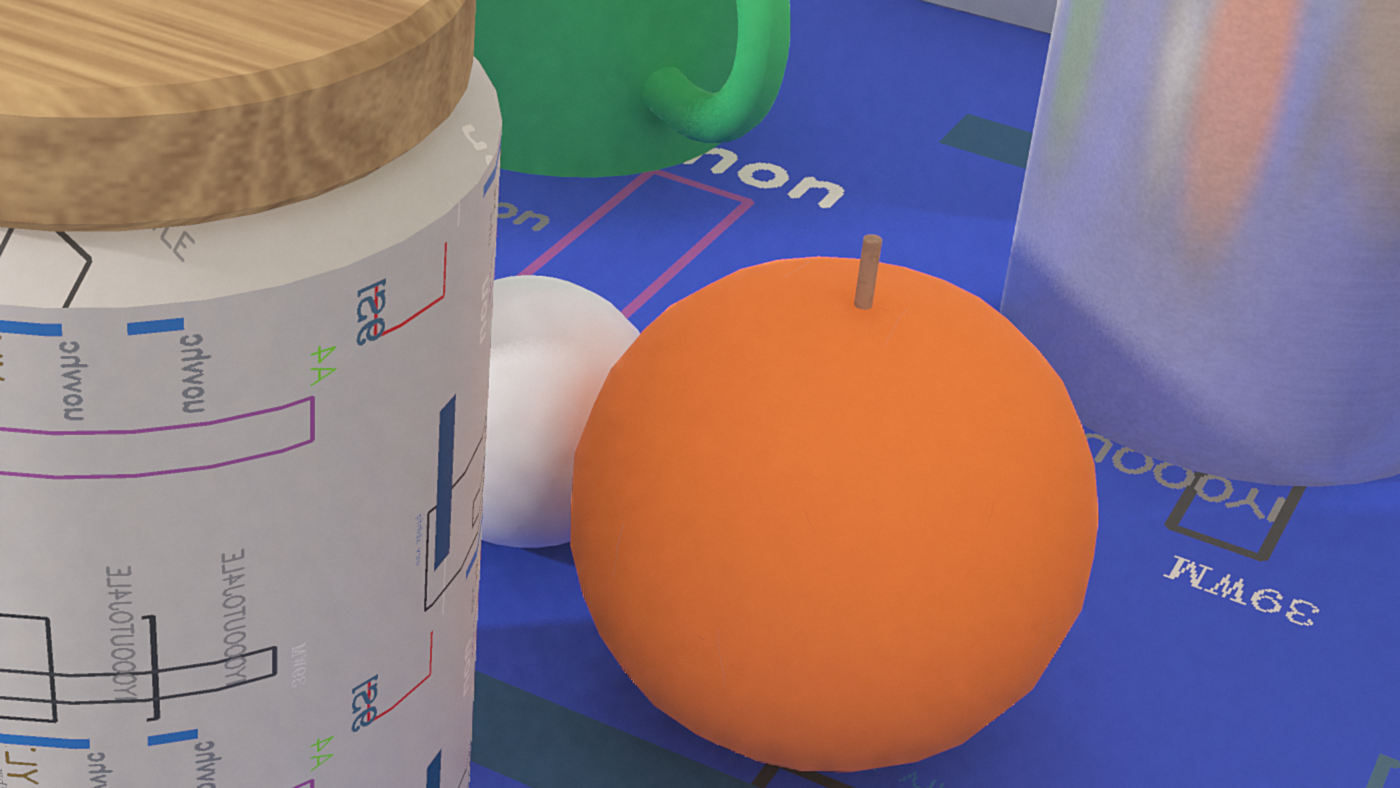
For this image, determine the depth of the surface at <17, 592>. A rough figure will do.
Estimated at 24 cm.

How far apart are the surface at <1259, 12> and the surface at <797, 249> in real space, point to point? A rough figure will do.
About 12 cm, straight-line.

Estimate how far from the lens the surface at <671, 658> is. A rough figure will do.
The depth is 31 cm.

How far does the camera sit from the surface at <1059, 727>? A rough figure will do.
Looks like 35 cm.

So how far away from us is the surface at <1110, 663> in this picture? A rough figure will do.
Looks like 37 cm.

Report the depth value at the surface at <965, 679>. A rough figure will do.
31 cm from the camera.

